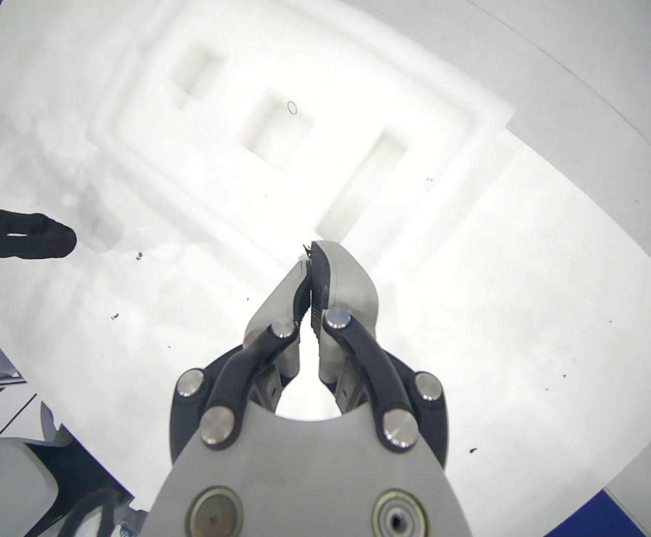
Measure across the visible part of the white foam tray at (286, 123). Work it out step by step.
Real size ≈ 20.8 cm
Opposite edges: (213, 238), (364, 14)
Size in the image = √((364 − 213)² + (238 − 14)²) = 270 px
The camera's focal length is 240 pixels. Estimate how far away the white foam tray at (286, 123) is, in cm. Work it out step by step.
Depth = focal length × real size / size in the image = 240 × 20.8 / 270 = 18.5 cm
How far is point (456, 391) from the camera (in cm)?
21.6
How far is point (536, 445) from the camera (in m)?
0.20
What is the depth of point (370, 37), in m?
0.17
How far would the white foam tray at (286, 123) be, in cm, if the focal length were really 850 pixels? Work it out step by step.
Depth = focal length × real size / size in the image = 850 × 20.8 / 270 = 65.5 cm
